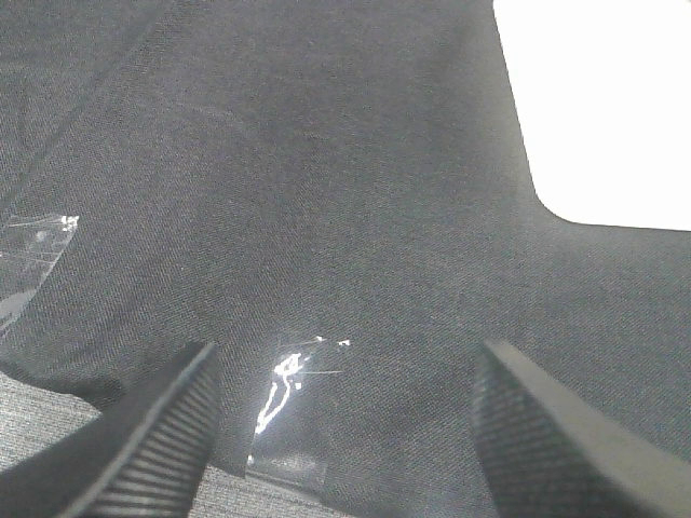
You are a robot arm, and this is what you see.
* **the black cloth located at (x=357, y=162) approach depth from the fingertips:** 0.34 m
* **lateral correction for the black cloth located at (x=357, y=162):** right
